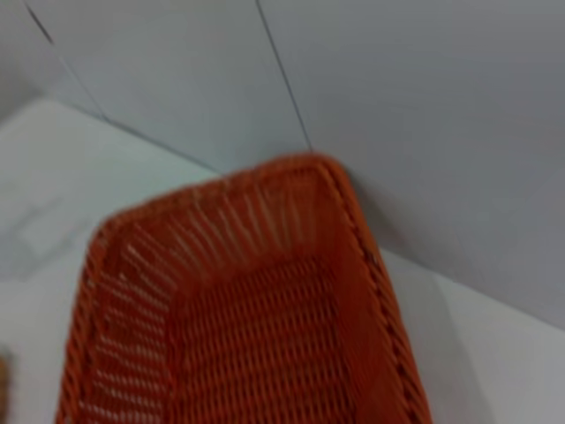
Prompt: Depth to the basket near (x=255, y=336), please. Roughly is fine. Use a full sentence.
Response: Along the camera's viewing axis, the basket near (x=255, y=336) is 42 centimeters out.

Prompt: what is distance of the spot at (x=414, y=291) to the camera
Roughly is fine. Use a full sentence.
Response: The distance from the camera to the spot at (x=414, y=291) is 42 centimeters.

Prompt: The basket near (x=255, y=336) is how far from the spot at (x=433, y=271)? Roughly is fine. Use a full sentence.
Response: Taking depth into account, the spot at (x=433, y=271) and the basket near (x=255, y=336) are 15 centimeters apart.

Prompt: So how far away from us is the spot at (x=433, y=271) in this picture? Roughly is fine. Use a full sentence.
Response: In camera coordinates, the spot at (x=433, y=271) has a depth of 42 centimeters.

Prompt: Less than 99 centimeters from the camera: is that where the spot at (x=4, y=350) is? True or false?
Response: True.

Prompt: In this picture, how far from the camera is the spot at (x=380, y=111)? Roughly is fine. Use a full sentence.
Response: From the lens, the spot at (x=380, y=111) is about 31 centimeters away.

